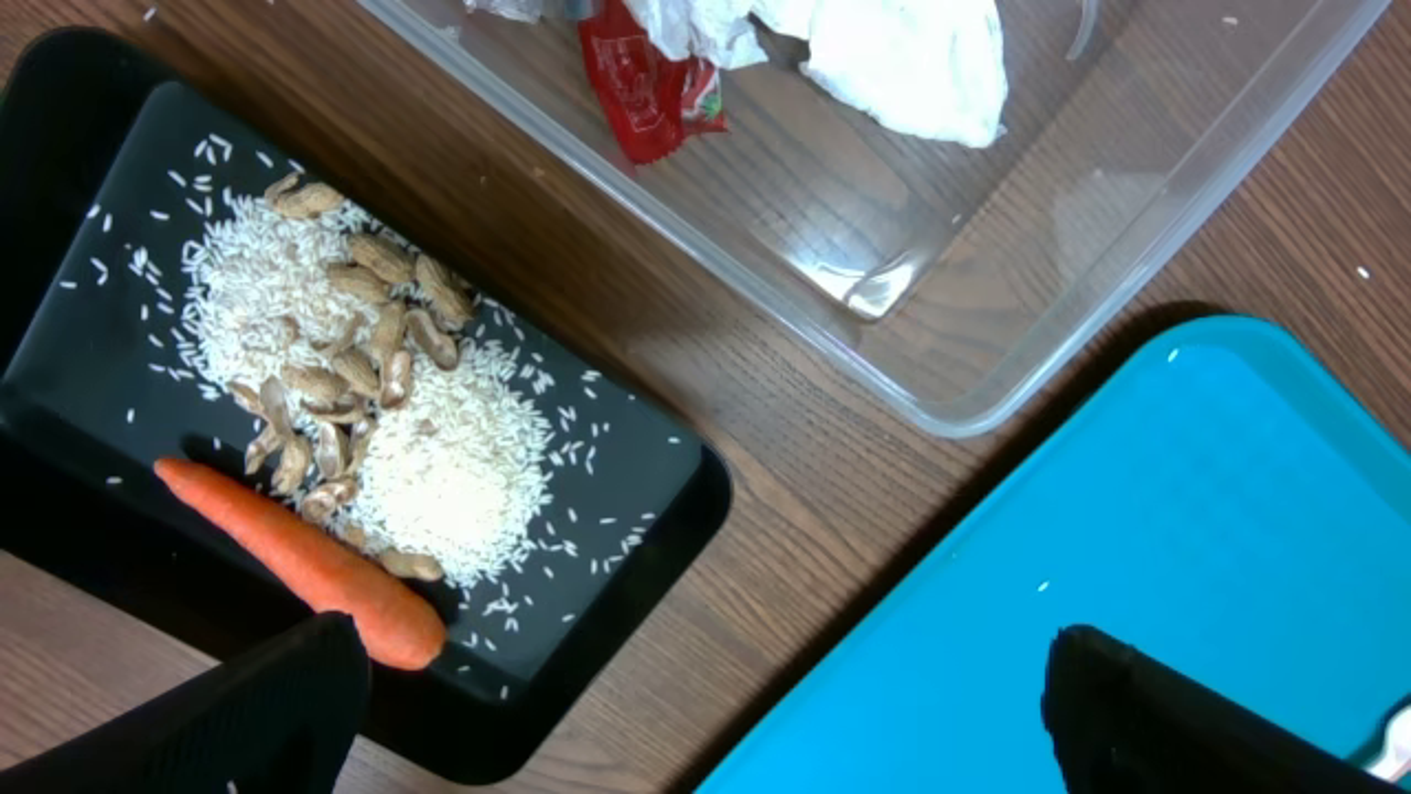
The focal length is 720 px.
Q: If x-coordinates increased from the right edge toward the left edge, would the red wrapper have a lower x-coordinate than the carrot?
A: yes
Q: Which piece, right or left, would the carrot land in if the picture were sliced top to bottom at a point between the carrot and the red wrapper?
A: left
